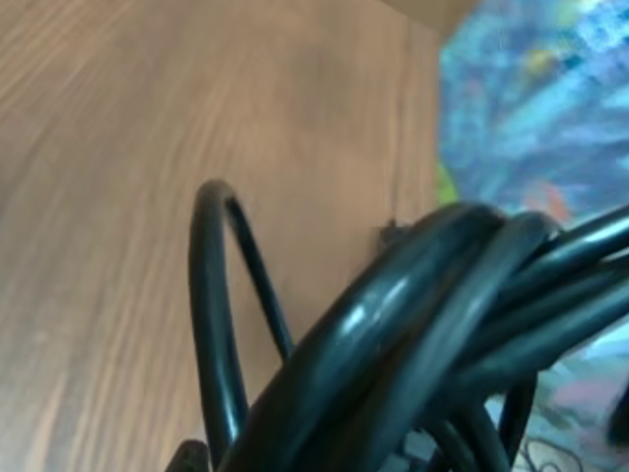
Prompt: Please determine whether the point at x=596, y=133 is closer to the camera than the point at x=626, y=238. True or false?
Response: False

Prompt: Please determine whether the point at x=87, y=6 is closer to the camera than the point at x=554, y=259. True or false?
Response: False

Prompt: Please determine whether the point at x=117, y=251 is closer to the camera than the point at x=452, y=312. True or false?
Response: False

